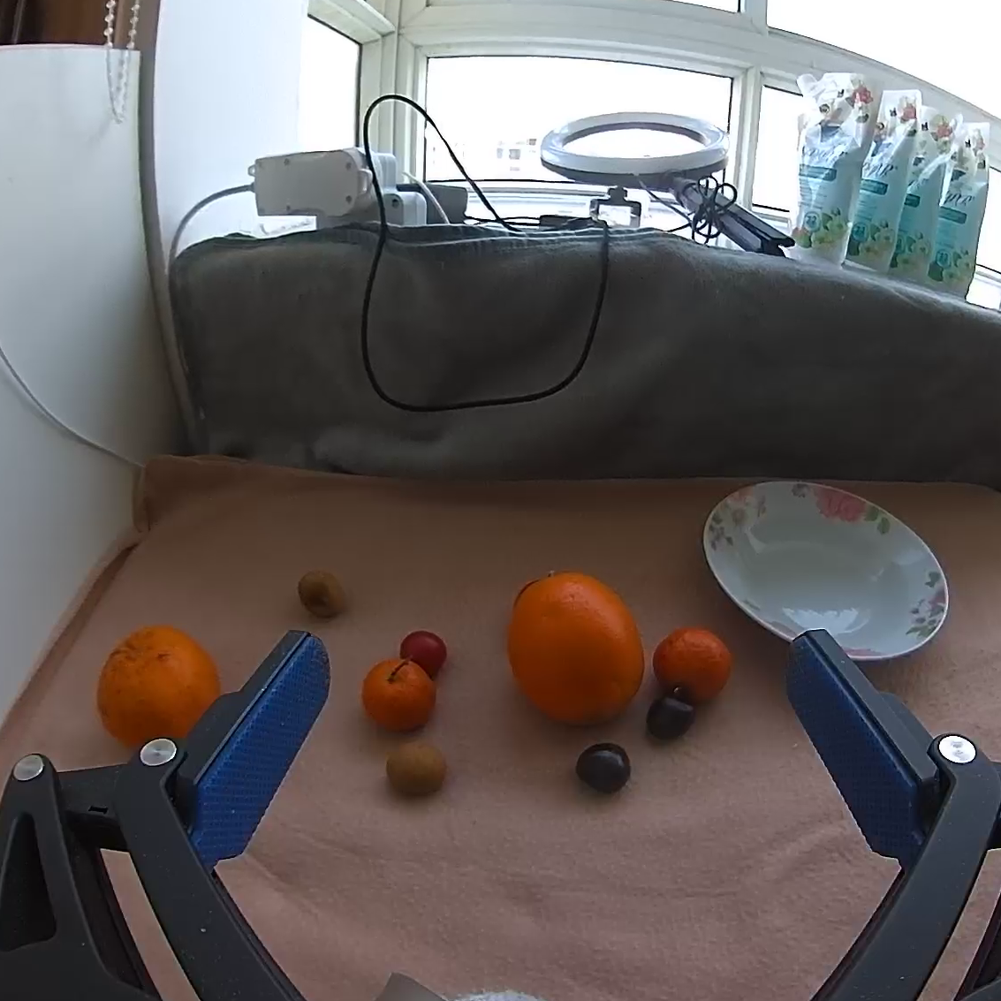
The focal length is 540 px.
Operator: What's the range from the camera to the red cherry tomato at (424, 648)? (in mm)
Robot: 274
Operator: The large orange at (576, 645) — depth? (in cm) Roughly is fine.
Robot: 24
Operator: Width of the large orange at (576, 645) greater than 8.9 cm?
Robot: No.
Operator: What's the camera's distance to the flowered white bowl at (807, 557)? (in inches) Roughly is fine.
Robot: 14
